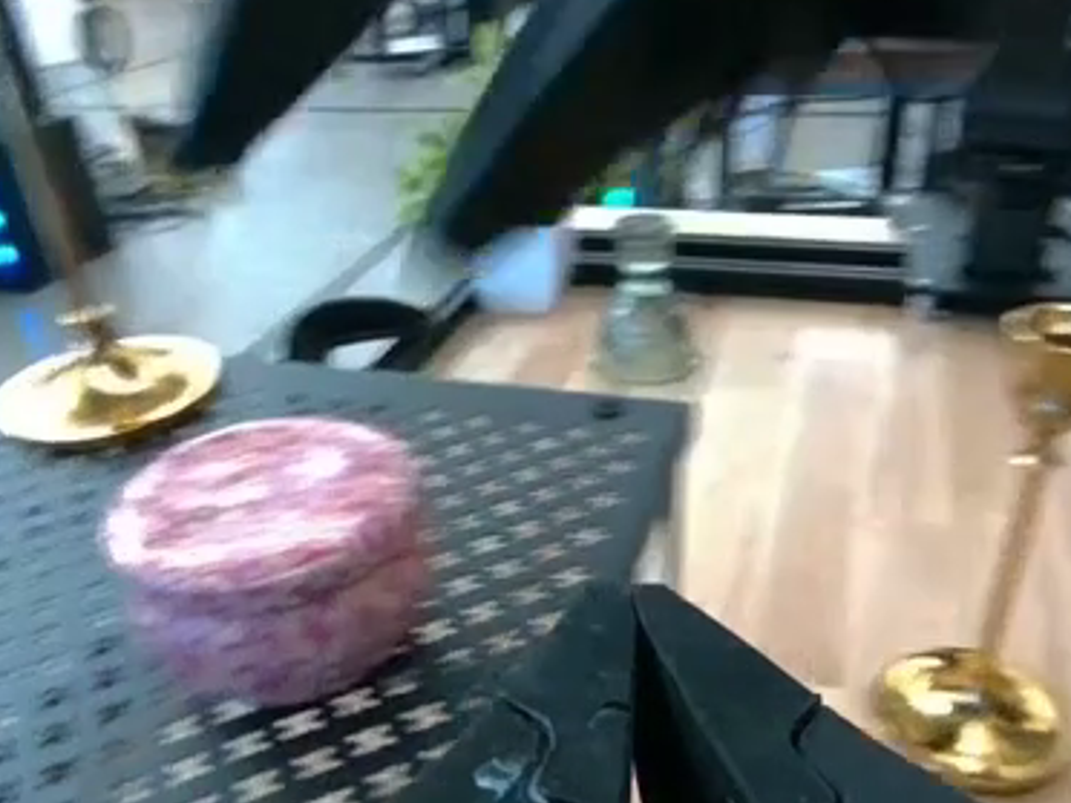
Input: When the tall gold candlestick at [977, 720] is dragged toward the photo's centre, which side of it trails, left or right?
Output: right
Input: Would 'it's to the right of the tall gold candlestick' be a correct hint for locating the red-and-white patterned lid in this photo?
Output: no
